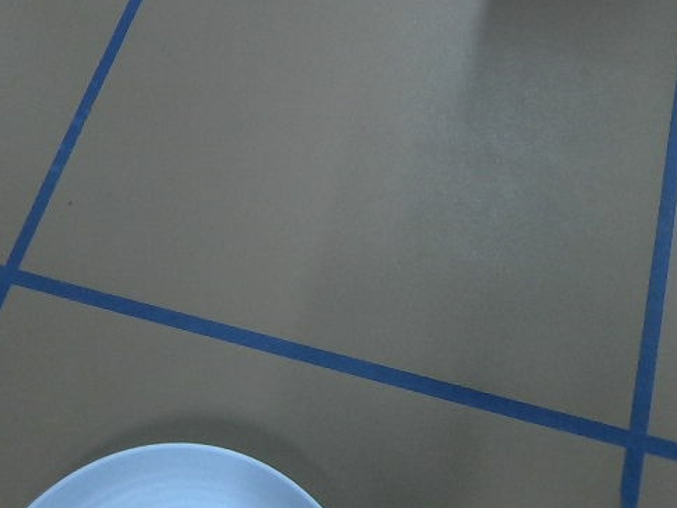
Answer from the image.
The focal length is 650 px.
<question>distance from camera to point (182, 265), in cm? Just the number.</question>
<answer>42.0</answer>
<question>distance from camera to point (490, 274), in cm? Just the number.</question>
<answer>39.7</answer>
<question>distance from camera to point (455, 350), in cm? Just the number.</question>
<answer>38.6</answer>
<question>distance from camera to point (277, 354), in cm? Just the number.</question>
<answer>39.7</answer>
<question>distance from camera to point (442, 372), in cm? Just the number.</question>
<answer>38.3</answer>
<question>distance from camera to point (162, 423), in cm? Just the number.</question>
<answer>39.2</answer>
